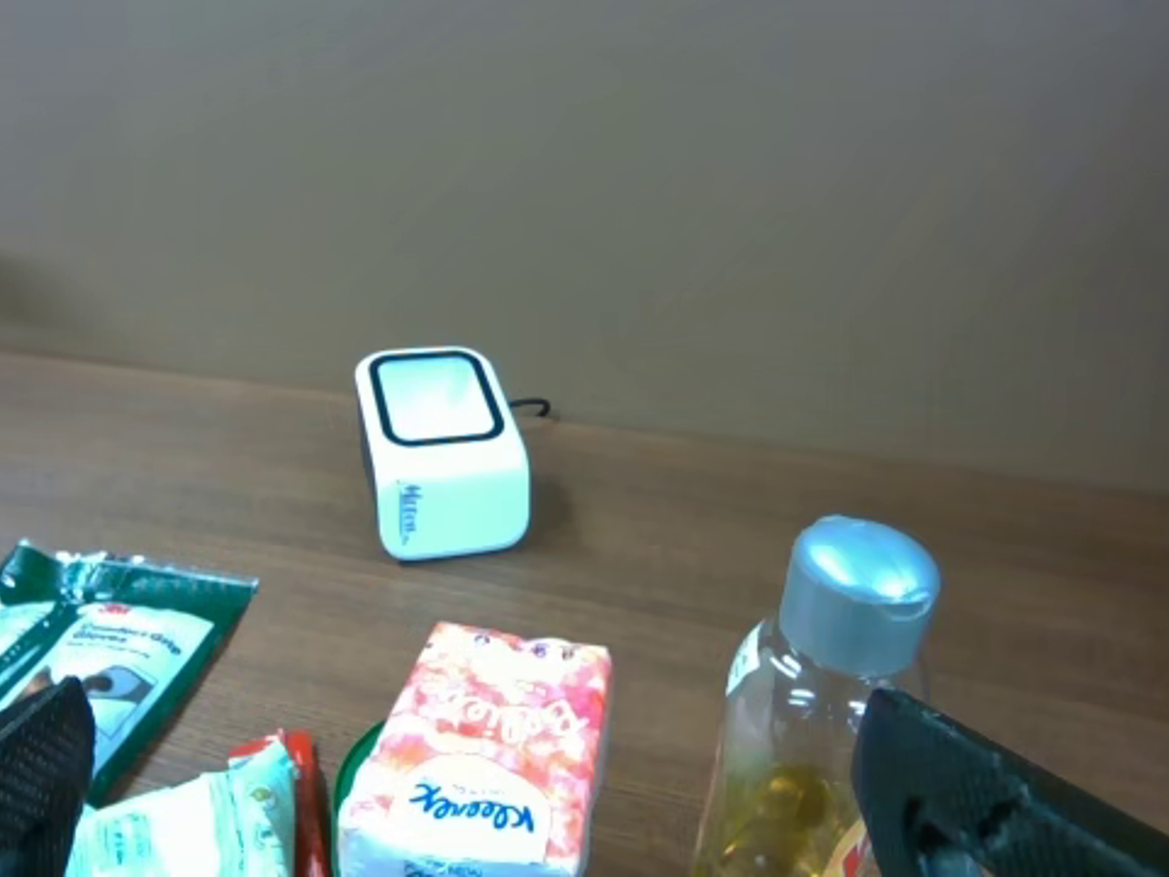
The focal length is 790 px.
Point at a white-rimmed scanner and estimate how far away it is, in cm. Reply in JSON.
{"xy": [446, 464], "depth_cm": 44.3}
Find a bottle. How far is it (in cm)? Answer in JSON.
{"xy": [782, 829], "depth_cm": 19.2}
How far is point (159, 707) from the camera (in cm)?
33.7
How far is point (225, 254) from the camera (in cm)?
65.7
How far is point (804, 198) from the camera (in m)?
0.532
